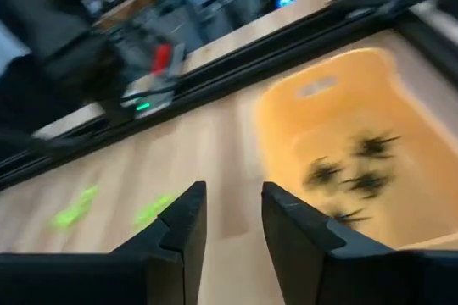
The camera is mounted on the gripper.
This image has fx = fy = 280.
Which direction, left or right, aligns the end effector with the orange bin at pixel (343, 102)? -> Right.
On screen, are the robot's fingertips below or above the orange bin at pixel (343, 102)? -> Below.
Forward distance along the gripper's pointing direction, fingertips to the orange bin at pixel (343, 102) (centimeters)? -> 14.0 centimeters.
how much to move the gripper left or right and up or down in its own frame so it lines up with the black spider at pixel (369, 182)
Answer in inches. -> Right by 4.0 inches; down by 1.4 inches.
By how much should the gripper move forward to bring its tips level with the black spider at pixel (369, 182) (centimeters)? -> 8.2 centimeters.
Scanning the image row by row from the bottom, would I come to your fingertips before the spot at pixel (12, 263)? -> No.
